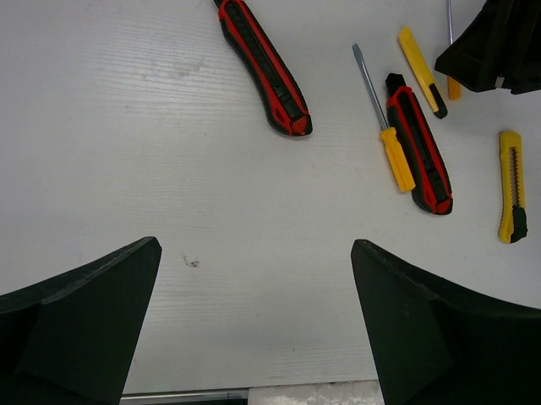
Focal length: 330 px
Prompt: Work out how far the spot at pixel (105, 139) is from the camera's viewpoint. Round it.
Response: about 31 cm

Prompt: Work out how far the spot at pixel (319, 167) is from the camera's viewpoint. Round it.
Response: about 34 cm

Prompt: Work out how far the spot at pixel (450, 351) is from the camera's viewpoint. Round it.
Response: about 7 cm

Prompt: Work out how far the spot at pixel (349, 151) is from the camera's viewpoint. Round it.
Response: about 34 cm

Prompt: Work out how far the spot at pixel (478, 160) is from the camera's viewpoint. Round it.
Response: about 37 cm

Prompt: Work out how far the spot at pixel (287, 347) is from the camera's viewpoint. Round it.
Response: about 35 cm

